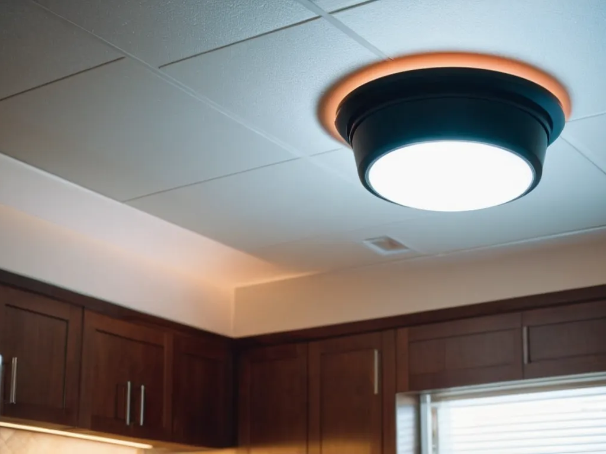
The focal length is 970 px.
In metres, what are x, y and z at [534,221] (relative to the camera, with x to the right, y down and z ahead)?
(0.81, -0.02, 3.39)

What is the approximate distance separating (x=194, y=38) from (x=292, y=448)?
2.26 metres

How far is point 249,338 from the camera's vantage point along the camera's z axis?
14.2ft

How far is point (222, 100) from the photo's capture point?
2559 millimetres

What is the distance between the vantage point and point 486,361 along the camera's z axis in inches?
145

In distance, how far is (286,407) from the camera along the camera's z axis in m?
4.11

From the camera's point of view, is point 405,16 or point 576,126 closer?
point 405,16

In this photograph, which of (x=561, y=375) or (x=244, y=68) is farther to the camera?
(x=561, y=375)

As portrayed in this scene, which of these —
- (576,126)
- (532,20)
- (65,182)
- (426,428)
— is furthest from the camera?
(426,428)

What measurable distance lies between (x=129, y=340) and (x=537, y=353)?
1.55 m

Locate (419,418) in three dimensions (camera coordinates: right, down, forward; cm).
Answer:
(48, 78, 398)

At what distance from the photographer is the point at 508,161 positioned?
250cm

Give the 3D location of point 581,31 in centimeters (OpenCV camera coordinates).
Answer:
(62, -44, 218)

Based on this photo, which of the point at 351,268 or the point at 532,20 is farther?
the point at 351,268

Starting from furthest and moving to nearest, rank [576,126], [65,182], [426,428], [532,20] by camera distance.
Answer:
[426,428], [65,182], [576,126], [532,20]

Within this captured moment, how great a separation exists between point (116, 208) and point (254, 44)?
50.9 inches

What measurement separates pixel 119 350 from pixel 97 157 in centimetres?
103

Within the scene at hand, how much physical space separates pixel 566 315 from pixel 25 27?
2225mm

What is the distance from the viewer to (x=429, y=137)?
2.35m

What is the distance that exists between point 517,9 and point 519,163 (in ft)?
1.64

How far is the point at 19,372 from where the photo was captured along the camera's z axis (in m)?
3.25

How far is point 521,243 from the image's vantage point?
3.62 meters

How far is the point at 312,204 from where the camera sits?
3.29m
